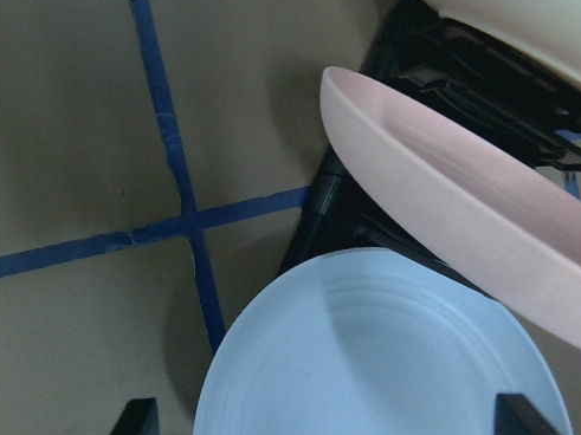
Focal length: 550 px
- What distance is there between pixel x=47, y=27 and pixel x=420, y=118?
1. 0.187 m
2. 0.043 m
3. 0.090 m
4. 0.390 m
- 1
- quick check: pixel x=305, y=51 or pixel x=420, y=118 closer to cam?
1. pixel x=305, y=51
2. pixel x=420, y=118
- 2
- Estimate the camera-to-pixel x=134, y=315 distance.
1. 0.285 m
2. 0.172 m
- 1
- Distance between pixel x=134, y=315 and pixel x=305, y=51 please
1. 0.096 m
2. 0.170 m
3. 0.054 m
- 2
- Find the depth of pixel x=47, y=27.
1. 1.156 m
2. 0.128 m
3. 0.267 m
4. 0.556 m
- 3
